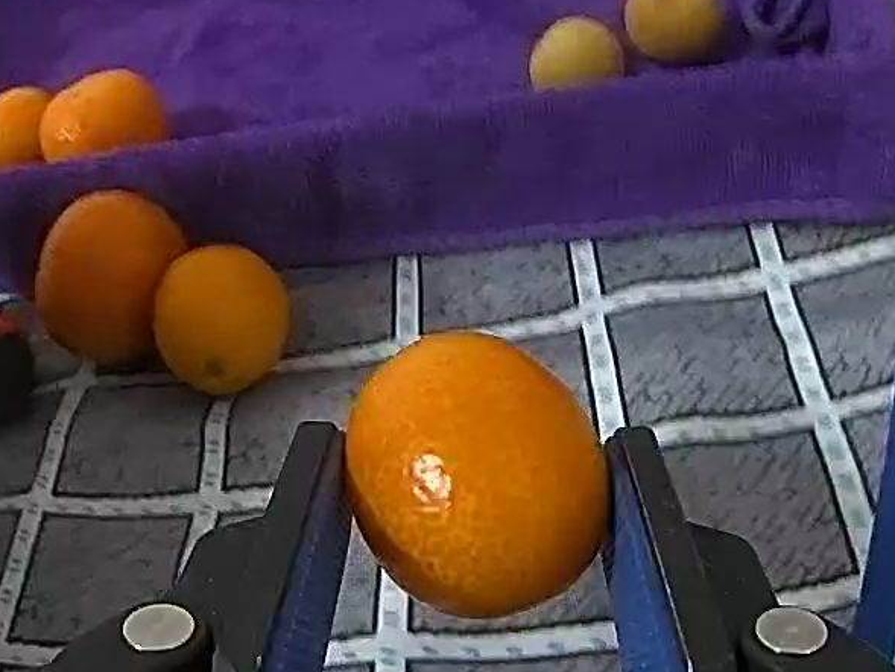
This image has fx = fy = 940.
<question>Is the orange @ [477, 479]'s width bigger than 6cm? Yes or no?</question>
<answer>No</answer>
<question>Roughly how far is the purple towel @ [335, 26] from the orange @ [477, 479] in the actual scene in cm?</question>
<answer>It comes to 24.2cm.</answer>
